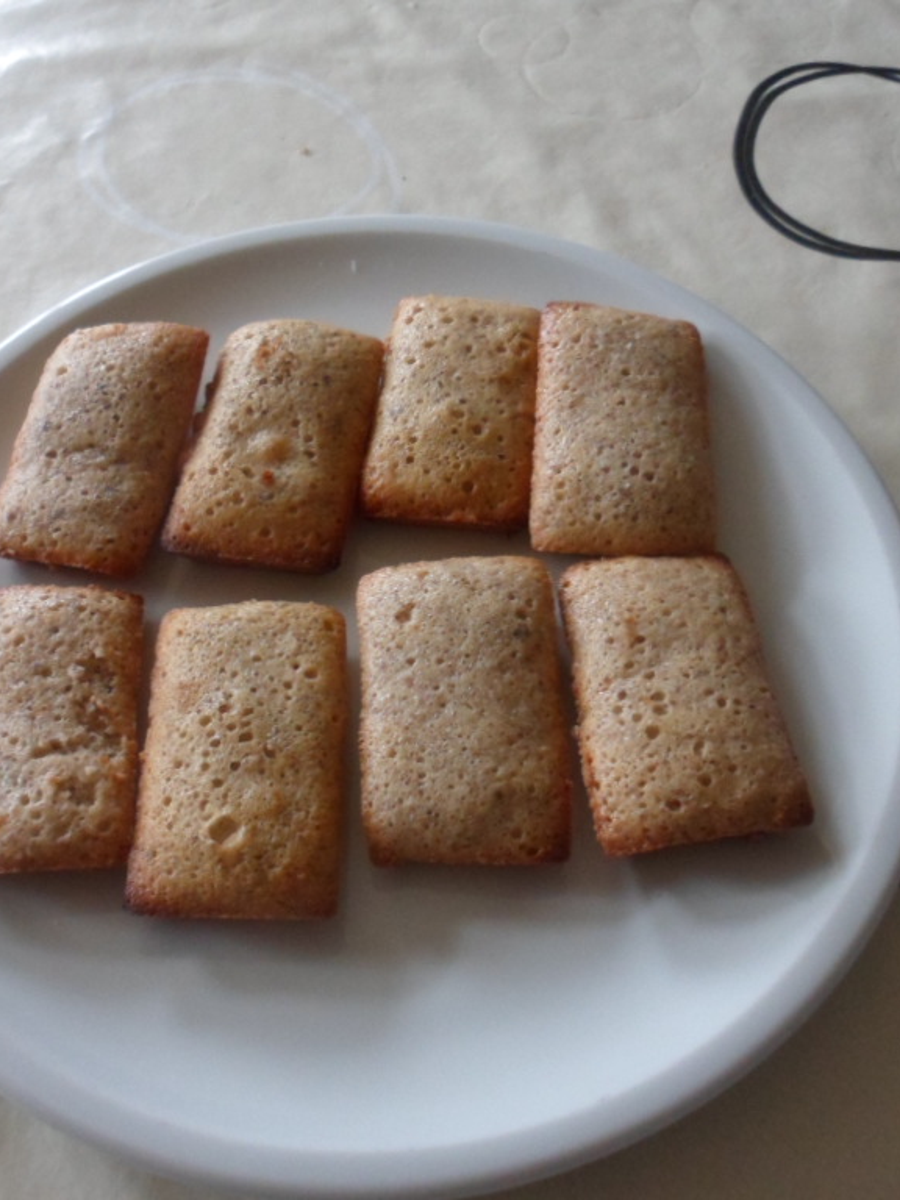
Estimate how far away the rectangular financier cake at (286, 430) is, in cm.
33.3
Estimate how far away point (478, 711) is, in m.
0.280
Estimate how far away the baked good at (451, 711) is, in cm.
28.9
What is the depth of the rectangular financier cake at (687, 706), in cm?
29.7
